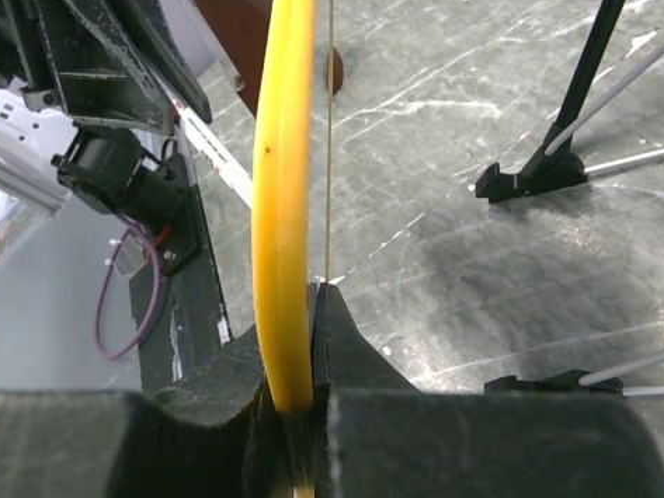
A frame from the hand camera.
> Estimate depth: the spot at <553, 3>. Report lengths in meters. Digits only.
0.468
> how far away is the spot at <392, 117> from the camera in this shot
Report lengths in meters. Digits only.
0.526
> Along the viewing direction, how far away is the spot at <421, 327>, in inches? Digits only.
15.9
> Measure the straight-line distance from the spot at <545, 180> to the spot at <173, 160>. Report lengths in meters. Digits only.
0.505
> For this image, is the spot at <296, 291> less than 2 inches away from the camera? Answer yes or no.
no
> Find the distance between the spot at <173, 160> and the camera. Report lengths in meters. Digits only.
0.727
